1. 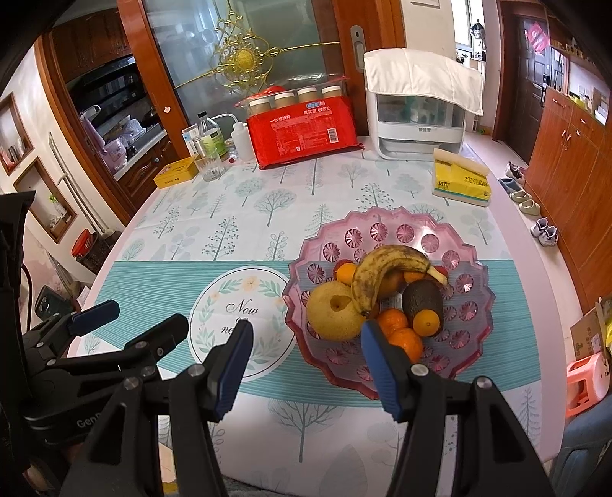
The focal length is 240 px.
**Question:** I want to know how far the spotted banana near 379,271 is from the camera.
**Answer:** Around 25.0 cm

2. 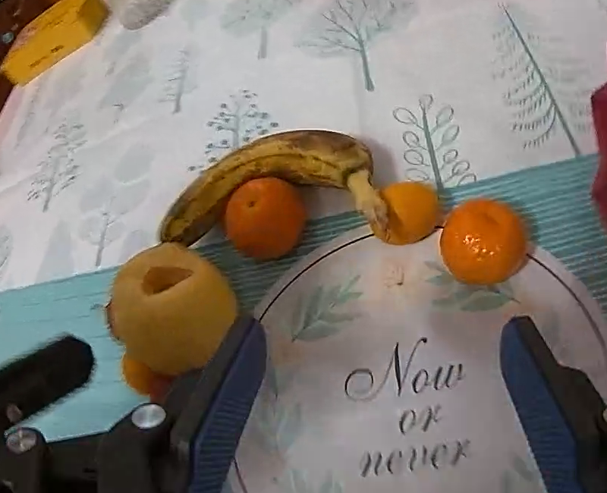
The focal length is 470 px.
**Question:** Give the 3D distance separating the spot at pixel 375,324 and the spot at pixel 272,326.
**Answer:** Around 5.8 cm

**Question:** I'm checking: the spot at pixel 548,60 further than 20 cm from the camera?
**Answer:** Yes

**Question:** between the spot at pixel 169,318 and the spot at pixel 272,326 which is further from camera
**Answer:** The spot at pixel 272,326

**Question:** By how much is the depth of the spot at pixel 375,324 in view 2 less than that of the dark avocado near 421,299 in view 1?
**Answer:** 3.4 cm

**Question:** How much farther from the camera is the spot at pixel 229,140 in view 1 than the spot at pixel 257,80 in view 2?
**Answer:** 33.6 cm

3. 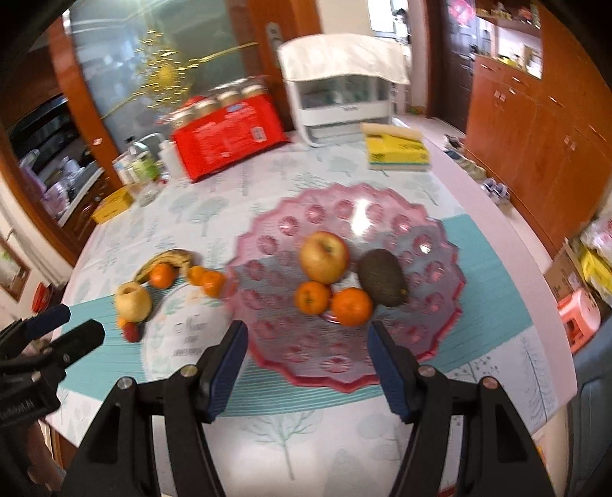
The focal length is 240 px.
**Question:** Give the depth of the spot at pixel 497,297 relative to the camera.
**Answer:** Around 24.9 cm

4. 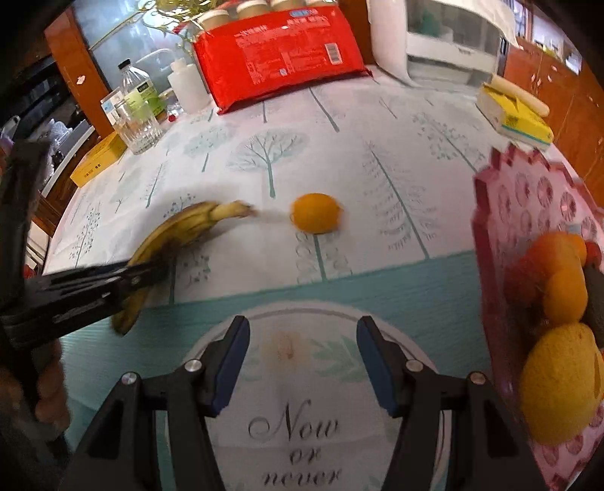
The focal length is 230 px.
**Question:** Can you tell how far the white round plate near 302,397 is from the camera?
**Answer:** Around 12.5 cm

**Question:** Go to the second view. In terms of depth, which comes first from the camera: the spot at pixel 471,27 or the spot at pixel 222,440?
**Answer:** The spot at pixel 222,440

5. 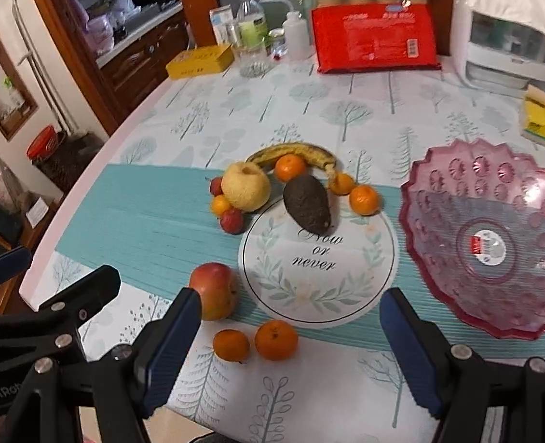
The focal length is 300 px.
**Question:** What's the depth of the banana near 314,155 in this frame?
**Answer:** Around 42.0 cm

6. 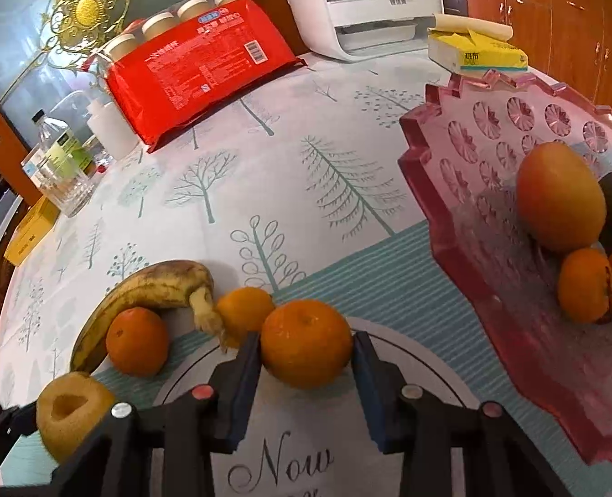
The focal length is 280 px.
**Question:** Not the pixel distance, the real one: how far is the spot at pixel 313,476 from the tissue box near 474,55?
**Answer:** Around 45.7 cm

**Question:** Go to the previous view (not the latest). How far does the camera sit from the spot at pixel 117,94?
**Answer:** Around 133.8 cm

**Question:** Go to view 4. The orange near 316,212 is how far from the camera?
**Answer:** Around 16.0 cm

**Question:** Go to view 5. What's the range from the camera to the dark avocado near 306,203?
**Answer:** Around 35.2 cm

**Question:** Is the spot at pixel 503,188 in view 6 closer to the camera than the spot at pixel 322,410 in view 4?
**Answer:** No

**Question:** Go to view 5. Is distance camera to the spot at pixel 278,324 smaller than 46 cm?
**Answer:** Yes

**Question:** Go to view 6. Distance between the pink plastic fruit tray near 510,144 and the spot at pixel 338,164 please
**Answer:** Around 14.1 cm

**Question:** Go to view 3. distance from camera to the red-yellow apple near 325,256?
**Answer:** Around 27.1 cm

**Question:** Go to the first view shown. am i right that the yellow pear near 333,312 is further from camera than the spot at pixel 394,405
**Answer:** Yes

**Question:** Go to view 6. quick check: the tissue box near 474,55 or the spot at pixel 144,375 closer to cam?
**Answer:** The spot at pixel 144,375

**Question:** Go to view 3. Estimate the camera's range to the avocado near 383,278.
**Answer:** Around 24.3 cm

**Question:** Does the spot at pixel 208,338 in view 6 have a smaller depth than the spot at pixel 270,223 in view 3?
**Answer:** Yes

